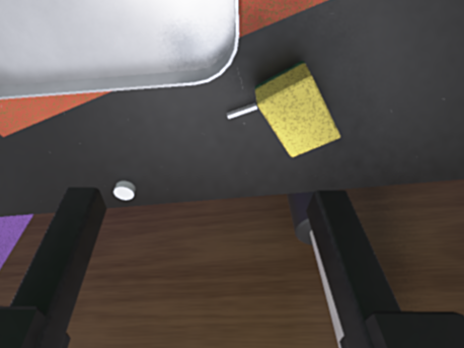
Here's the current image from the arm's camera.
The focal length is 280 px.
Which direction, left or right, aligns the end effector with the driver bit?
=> Right
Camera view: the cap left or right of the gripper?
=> Left
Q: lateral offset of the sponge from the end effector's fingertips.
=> Right by 8.9 centimetres
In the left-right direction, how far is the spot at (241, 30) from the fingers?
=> Right by 3.2 centimetres
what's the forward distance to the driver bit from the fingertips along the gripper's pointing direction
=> 19.4 centimetres
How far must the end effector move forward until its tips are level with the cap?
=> 19.2 centimetres
